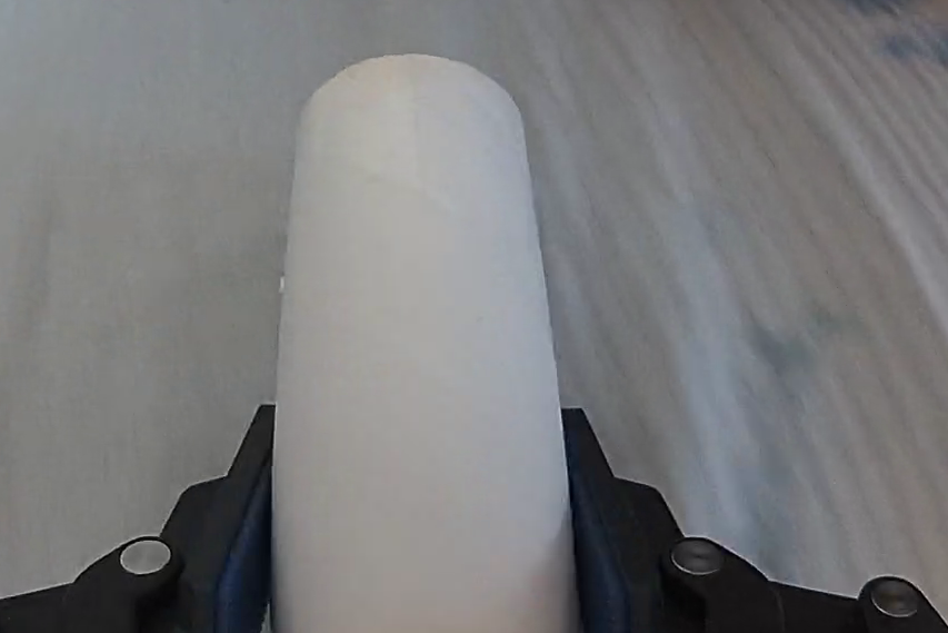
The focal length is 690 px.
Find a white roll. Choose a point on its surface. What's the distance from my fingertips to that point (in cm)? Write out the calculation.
Where the fingertips would meet: at (426, 418), depth ~ 13.1 cm
White roll: at (420, 376), depth ~ 9.7 cm
Forward = object depth - fingertip depth = 9.7 - 13.1 = -3.4 cm
Right of the fingertips ~ -0.1 cm
Down from the fingertips ~ -1.5 cm
Total distance = sqrt(forward**2 + right**2 + down**2) = sqrt((-3.4)**2 + (-0.1)**2 + (-1.5)**2) = 3.7 cm
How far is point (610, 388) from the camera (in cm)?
13.2
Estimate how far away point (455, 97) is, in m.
0.13
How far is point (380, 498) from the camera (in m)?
0.09
